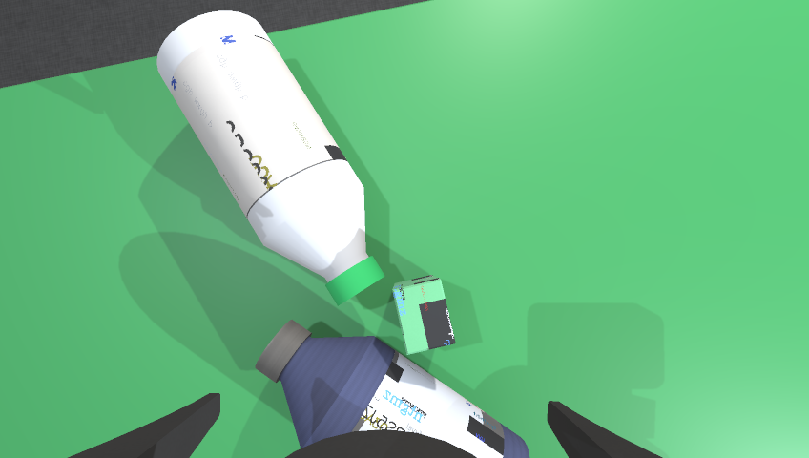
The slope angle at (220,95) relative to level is 8°.
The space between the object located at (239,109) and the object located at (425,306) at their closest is 0.7 cm.
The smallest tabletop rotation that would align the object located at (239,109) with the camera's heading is 35°.
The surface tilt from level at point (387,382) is 46°.
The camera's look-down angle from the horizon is 85°.
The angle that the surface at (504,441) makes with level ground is 66°.
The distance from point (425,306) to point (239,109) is 12.9 cm.
